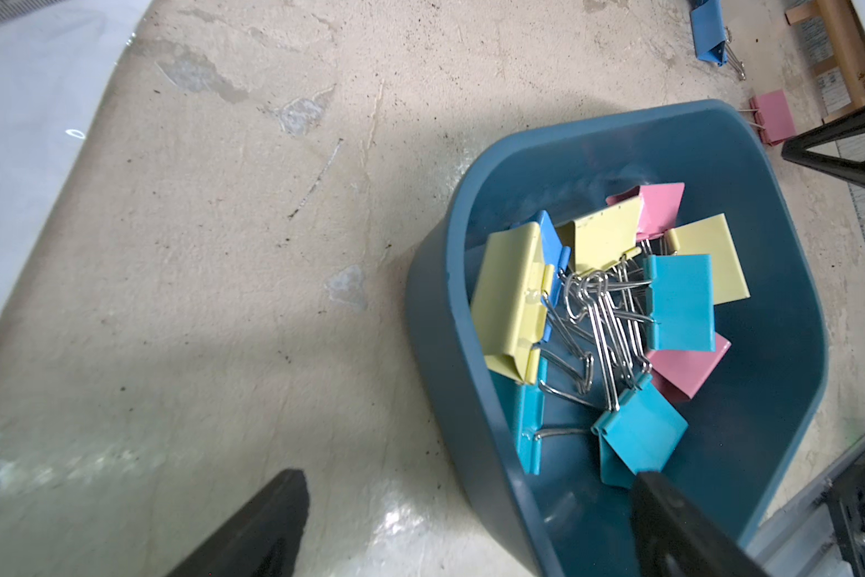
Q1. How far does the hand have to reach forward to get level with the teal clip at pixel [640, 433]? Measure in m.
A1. The teal clip at pixel [640, 433] is 0.071 m ahead.

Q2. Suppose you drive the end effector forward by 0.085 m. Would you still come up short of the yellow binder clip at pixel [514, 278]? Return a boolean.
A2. false

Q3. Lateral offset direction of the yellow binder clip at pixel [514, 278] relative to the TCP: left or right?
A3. Going by the photo, right.

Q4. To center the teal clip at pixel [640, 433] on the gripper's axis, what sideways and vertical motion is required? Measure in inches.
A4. In the gripper frame, pointing the fingers straight at the teal clip at pixel [640, 433] calls for a shift of 3.1 in right and 2.4 in down.

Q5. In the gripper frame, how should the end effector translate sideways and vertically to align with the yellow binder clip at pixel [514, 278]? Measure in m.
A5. In gripper coordinates, pointing the fingers straight at the yellow binder clip at pixel [514, 278] calls for a shift of 0.013 m right and 0.024 m up.

